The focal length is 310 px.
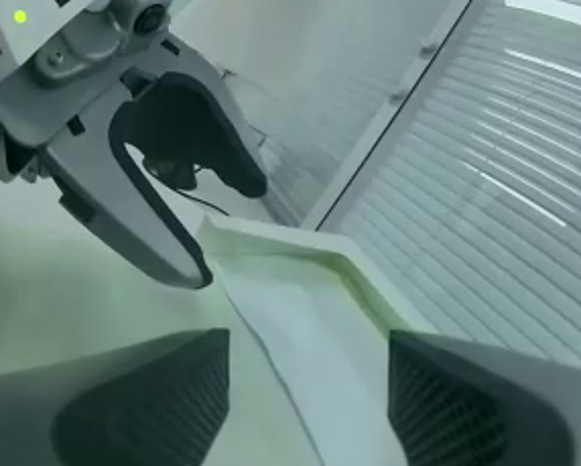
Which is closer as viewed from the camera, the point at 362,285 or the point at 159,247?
the point at 159,247

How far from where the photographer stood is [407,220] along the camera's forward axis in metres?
0.404

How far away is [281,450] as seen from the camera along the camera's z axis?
19.2cm

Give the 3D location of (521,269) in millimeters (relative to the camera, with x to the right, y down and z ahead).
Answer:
(255, 48, 296)

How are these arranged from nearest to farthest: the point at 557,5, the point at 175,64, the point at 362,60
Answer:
the point at 175,64 → the point at 557,5 → the point at 362,60

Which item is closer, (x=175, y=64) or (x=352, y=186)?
(x=175, y=64)

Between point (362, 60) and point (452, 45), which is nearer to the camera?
point (452, 45)

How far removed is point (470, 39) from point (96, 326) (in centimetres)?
53.5

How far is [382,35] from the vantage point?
45.1 cm

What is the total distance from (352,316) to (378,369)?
6.8 cm

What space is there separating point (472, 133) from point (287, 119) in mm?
373

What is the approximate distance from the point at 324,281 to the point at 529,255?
238mm

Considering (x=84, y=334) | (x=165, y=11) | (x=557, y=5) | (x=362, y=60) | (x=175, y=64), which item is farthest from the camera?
(x=362, y=60)

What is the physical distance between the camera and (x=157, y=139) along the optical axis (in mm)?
168

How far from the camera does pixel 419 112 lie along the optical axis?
0.401 meters

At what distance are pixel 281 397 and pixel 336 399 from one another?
0.160 ft

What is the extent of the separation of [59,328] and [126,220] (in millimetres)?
129

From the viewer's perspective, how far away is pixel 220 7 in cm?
29.2

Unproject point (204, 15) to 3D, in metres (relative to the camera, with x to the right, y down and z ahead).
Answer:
(-0.104, -0.248, 0.297)

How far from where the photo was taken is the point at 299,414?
0.730 ft

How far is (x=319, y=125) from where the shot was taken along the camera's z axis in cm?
53.7

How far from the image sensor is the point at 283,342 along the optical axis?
27.6cm

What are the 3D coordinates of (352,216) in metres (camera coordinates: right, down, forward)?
(0.095, -0.024, 0.466)
